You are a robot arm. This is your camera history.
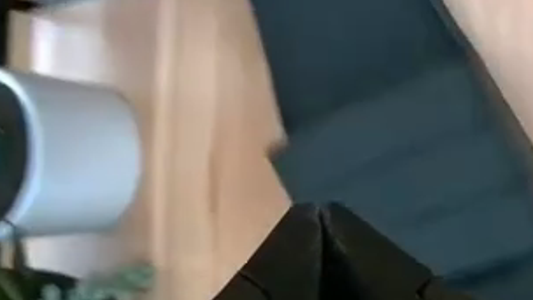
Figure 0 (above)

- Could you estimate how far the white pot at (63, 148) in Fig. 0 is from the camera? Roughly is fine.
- 29 centimetres.
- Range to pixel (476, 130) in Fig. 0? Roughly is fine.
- 19 centimetres.
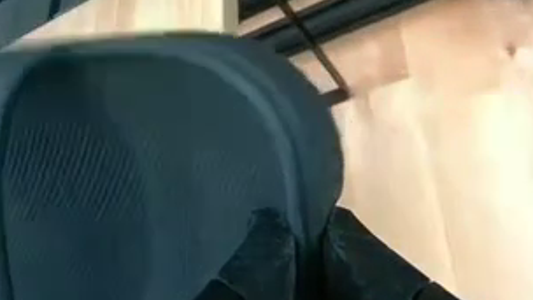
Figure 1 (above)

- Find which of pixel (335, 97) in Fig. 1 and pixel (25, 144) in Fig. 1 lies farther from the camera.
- Pixel (335, 97) in Fig. 1.
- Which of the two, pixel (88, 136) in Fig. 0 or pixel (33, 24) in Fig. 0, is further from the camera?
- Pixel (33, 24) in Fig. 0.
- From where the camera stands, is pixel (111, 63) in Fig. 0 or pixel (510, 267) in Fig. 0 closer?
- Pixel (510, 267) in Fig. 0.
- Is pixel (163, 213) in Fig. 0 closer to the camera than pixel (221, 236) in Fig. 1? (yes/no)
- No.
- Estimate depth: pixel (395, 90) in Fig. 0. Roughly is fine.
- 20 centimetres.
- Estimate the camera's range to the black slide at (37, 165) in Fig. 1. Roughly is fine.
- 11 centimetres.
